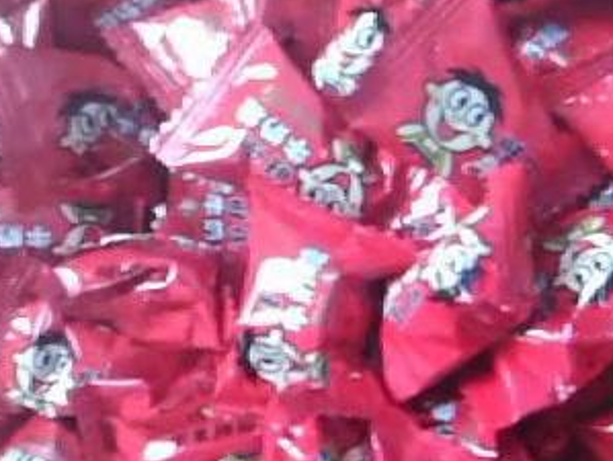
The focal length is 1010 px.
* **sensor-to-point at (162, 50) distance:** 18.6 cm
* **the point at (31, 95) depth from viewpoint:** 17.1 cm
* **the point at (238, 33) range from camera:** 17.7 cm
* **the point at (519, 66) observed depth:** 15.7 cm
* **the point at (472, 396) camera distance:** 15.7 cm
